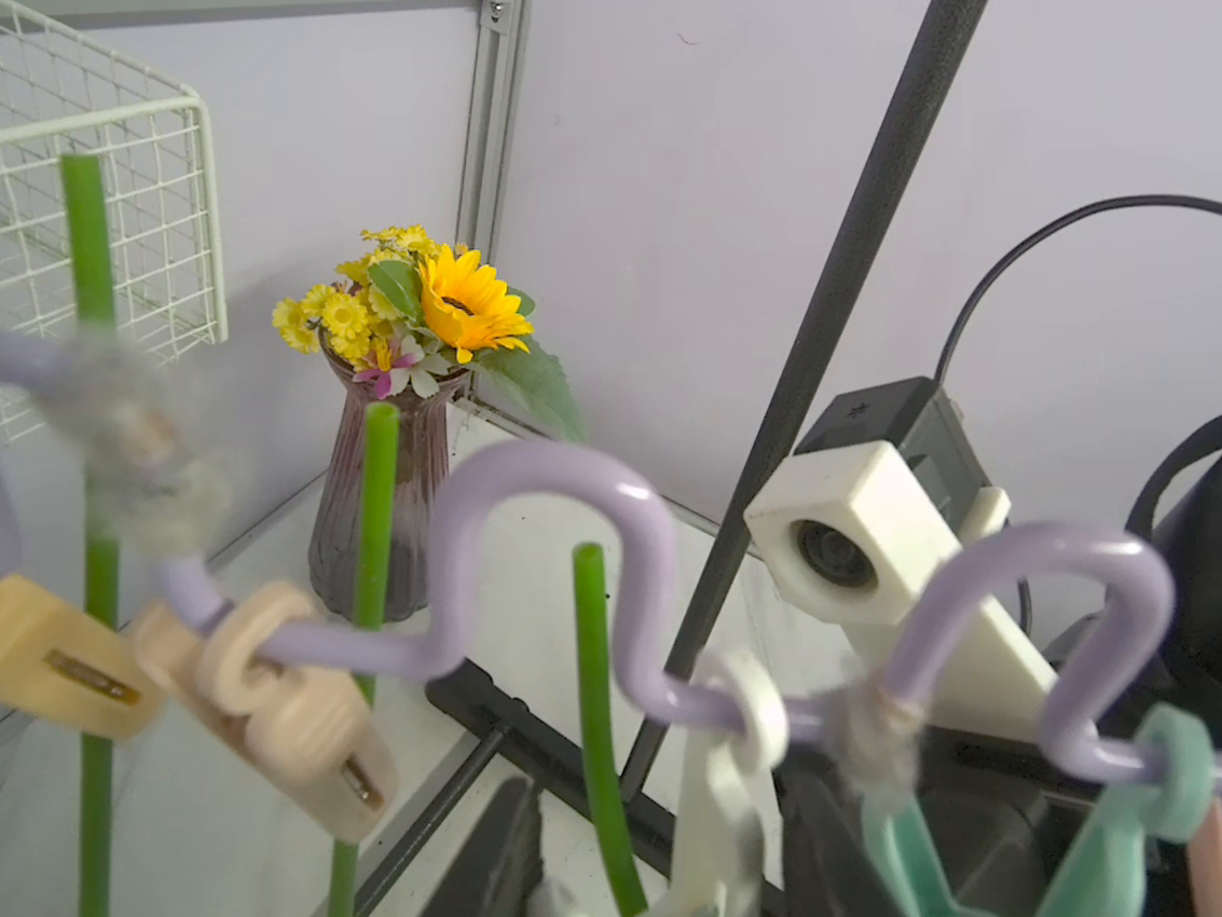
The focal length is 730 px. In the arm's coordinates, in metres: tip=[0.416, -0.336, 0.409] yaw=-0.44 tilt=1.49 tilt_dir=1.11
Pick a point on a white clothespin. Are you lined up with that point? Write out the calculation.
White clothespin: pixel (703, 846)
Where the gripper would land if lowered vertically: (670, 818)
Gap right in the picture ~ 0.001 m
Gap up in the picture ~ -0.009 m
Picture right, in the arm's axes = (cos(yaw), sin(yaw)) = (cos(-0.44), sin(-0.44)) = (0.905, -0.426)
Picture up, in the arm's axes = (-sin(yaw), cos(yaw)) = (0.426, 0.905)
Move = gap right * picture right + gap up * picture up = 0.001 * (0.905, -0.426) + (-0.009) * (0.426, 0.905) = (-0.003, -0.009) m
New position = tip + move = (0.416, -0.336) + (-0.003, -0.009) = (0.413, -0.345) m
Distance to move = sqrt((-0.003)**2 + (-0.009)**2) = 0.009 m
Lined up (within 0.02 m)? 0.009 < 0.02, so yes
